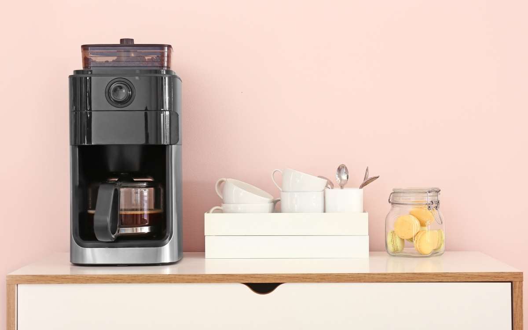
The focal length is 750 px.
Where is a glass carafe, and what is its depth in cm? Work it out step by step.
Location: (126, 208)
Edges: (87, 211), (163, 205)
Span in the image = sqrt((163 - 87)**2 + (211 - 205)**2) = 76 px
Physical span ~ 13.9 cm
Distance = focal length * physical span / span in the image = 750 * 13.9 / 76 = 137.2 cm
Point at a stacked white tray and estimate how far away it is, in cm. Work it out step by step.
Location: (287, 234)
Edges: (206, 234), (367, 236)
Span in the image = sqrt((367 - 206)**2 + (236 - 234)**2) = 161 px
Physical span ~ 30.3 cm
Distance = focal length * physical span / span in the image = 750 * 30.3 / 161 = 141.1 cm
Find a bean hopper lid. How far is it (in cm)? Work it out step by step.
Location: (126, 55)
Edges: (82, 55), (171, 54)
Span in the image = sqrt((171 - 82)**2 + (55 - 54)**2) = 89 px
Physical span ~ 16.5 cm
Distance = focal length * physical span / span in the image = 750 * 16.5 / 89 = 139.0 cm
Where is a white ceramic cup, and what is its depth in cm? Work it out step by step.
Location: (246, 208)
Edges: (209, 210), (274, 206)
Span in the image = sqrt((274 - 209)**2 + (210 - 206)**2) = 65 px
Physical span ~ 12.6 cm
Distance = focal length * physical span / span in the image = 750 * 12.6 / 65 = 145.4 cm
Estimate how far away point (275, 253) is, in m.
1.409
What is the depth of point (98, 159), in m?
1.420
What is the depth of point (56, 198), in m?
1.588
